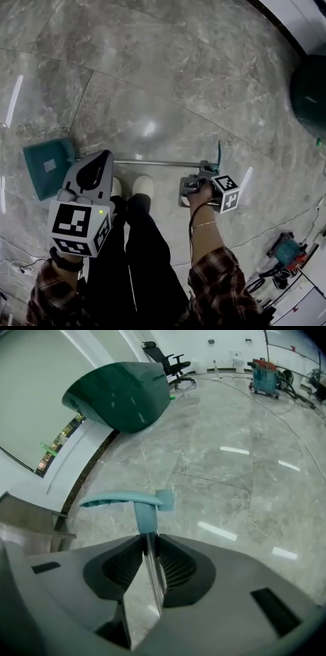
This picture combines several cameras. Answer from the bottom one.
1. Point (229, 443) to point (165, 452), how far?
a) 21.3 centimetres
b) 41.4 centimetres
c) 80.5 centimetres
b
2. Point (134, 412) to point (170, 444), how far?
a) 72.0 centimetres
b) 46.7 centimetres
b
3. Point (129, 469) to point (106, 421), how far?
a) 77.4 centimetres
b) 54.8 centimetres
b
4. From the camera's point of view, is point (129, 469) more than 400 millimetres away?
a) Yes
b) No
a
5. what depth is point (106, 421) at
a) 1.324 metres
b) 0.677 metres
b
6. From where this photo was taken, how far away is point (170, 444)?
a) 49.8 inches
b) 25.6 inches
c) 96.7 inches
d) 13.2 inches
b
